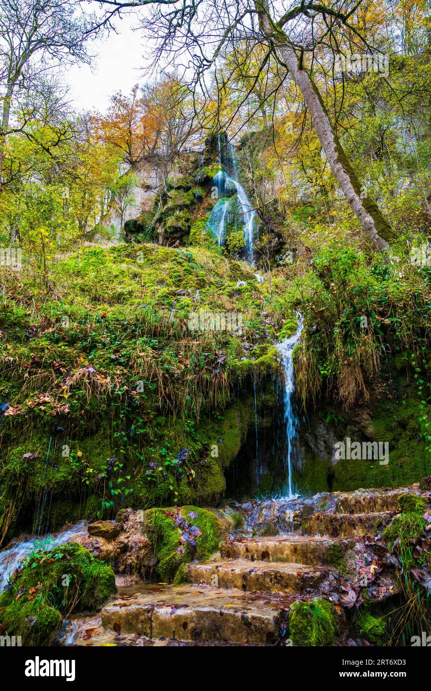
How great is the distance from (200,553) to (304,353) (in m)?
3.42

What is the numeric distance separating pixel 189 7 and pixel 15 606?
5556mm

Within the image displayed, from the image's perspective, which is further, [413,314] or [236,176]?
[236,176]

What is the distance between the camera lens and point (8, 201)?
365 inches

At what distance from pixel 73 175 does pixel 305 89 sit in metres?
5.97

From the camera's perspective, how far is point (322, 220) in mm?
14188

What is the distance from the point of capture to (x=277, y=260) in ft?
50.5

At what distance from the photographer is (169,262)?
10898 mm

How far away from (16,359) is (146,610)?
12.8 ft

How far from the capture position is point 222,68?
3.89 meters

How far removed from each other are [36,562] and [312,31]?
24.0 ft

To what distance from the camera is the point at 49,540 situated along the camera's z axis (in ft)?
13.7

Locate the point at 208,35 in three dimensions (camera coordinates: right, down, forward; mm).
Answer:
(-72, -2978, 3312)

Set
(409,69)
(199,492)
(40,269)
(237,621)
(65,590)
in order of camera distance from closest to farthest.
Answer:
1. (237,621)
2. (65,590)
3. (199,492)
4. (40,269)
5. (409,69)

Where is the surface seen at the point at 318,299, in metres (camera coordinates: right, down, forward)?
(1.81, -0.82, 6.05)

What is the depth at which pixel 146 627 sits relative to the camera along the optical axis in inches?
108

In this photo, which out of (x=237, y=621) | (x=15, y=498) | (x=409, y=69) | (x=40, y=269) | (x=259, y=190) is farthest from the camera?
(x=259, y=190)

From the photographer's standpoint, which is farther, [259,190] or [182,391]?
[259,190]

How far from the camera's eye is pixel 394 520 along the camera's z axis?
3229mm

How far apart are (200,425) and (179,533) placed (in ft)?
5.79

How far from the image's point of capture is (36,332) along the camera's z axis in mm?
5883

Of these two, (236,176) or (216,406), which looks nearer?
(216,406)

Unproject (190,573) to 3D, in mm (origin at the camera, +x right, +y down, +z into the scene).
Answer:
(-269, 2419, 3652)
